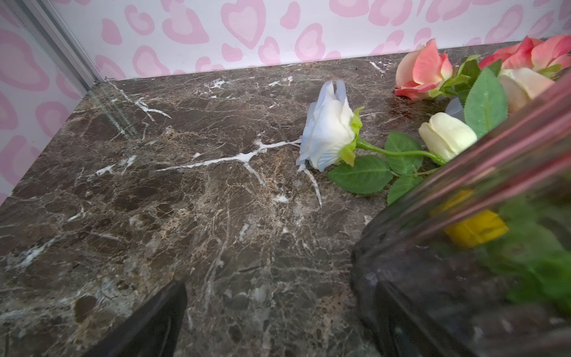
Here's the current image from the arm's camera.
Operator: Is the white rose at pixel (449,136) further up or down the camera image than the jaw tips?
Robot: In the camera image, the white rose at pixel (449,136) appears further up.
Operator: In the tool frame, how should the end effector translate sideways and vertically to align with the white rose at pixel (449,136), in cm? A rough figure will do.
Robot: Move the gripper 15 cm to the right and 4 cm up.
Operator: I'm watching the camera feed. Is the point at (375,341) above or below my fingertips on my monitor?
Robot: In the photo, the point at (375,341) is below the fingertips.
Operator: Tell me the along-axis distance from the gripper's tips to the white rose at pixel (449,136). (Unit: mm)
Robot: About 108 mm.
